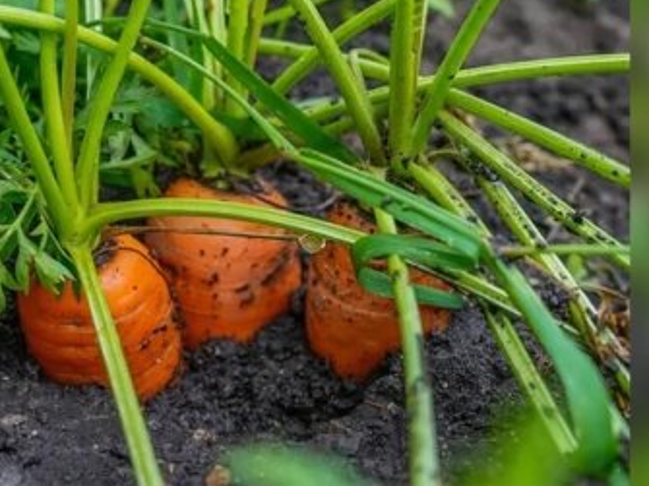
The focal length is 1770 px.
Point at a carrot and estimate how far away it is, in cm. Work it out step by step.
Position in the image: (355, 308)
Endpoints: (330, 212), (372, 368)
Apparent size = √((372 − 330)² + (368 − 212)²) = 162 px
Real size ≈ 4.6 cm
Depth = focal length × real size / apparent size = 1770 × 4.6 / 162 = 50.3 cm
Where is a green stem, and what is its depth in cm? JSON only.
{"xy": [39, 24], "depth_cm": 47.0}
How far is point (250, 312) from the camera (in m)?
0.524
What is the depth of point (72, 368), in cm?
49.8
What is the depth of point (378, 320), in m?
0.501
